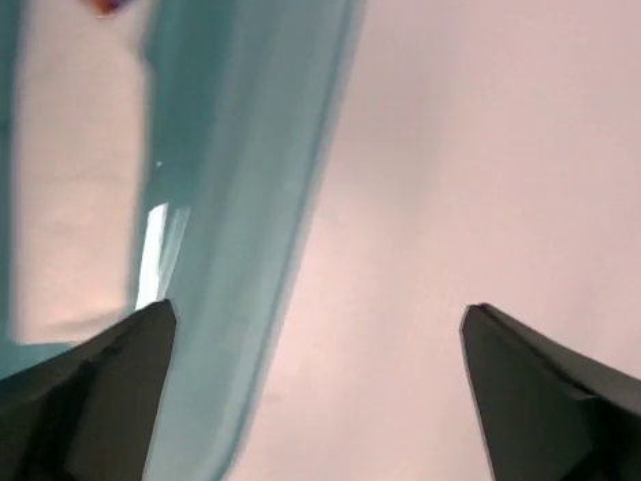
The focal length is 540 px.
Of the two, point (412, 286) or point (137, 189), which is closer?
point (137, 189)

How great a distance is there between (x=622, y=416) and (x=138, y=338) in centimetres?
9.5

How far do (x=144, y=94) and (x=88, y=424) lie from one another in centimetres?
21.0

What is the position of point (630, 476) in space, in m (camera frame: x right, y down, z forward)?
(0.040, 0.031, 0.068)

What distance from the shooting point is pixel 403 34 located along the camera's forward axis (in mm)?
312

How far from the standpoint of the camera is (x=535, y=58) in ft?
1.141

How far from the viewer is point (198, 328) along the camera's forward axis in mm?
313

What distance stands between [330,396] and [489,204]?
17.0 centimetres

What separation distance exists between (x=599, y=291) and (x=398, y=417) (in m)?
0.195

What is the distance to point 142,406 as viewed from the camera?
123 mm

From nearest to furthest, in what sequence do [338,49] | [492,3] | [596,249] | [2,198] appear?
[2,198]
[338,49]
[492,3]
[596,249]

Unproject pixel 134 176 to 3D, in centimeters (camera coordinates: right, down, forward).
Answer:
(-9.6, -3.3, 27.8)

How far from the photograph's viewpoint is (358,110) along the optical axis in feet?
1.029

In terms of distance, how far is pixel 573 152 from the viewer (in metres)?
0.379

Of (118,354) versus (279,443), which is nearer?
(118,354)

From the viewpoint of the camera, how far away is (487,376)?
128 millimetres

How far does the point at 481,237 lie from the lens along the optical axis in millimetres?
370

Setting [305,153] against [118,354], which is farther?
[305,153]

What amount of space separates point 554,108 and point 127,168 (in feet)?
0.912

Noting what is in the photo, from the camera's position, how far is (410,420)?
0.391m

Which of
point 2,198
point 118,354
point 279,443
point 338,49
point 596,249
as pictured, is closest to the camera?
point 118,354

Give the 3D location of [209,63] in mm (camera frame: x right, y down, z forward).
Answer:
(-57, -91, 278)

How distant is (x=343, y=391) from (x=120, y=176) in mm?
199
